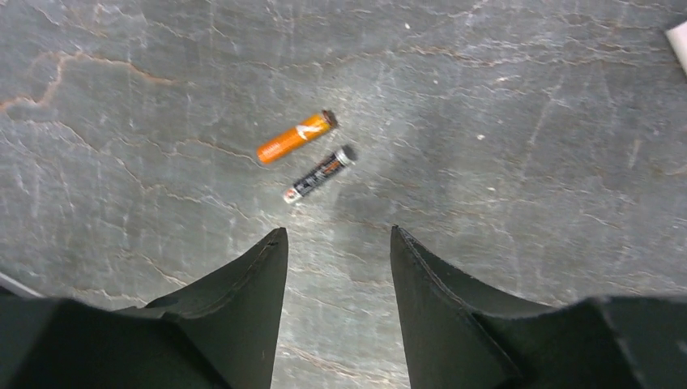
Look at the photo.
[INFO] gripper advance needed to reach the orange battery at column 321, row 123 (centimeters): 5.7
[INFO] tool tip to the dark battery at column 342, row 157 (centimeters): 4.5
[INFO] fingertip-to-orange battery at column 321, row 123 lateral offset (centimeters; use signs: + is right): -0.9
